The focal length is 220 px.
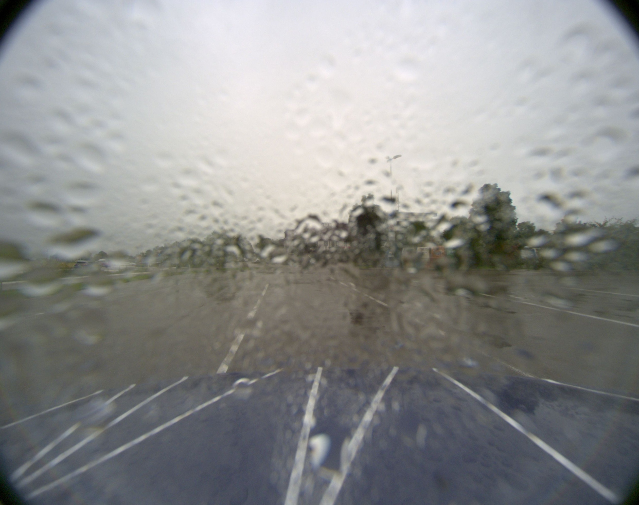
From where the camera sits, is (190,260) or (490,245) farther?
(190,260)

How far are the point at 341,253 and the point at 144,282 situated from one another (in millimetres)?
36610

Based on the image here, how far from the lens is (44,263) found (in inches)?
1517

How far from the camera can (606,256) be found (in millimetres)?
12990

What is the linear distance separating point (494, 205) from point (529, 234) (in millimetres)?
29788

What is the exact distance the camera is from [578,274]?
44.7 ft

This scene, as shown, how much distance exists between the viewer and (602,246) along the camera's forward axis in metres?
13.1

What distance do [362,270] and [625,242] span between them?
15.4m

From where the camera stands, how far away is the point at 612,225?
13356 mm

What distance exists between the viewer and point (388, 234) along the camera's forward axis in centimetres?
2098

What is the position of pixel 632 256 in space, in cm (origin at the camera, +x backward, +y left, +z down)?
(-1243, -1729, 10)

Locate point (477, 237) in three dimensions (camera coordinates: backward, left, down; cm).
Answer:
(-1953, -1361, -156)

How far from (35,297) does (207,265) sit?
40207 millimetres

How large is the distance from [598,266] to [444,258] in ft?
25.9

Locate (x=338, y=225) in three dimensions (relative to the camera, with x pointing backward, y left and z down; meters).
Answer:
(-74.87, -6.04, -9.64)

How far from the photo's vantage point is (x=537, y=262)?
1495 cm

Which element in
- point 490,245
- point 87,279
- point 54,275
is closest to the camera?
point 490,245

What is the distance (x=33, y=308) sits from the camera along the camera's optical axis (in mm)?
7218

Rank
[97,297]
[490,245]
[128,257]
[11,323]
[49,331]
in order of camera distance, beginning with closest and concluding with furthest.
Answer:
[49,331] < [11,323] < [97,297] < [490,245] < [128,257]

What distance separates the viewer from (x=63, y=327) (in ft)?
17.6

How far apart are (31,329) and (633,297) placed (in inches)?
641

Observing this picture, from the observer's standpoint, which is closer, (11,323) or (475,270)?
(11,323)

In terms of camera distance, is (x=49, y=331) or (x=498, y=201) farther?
(x=498, y=201)
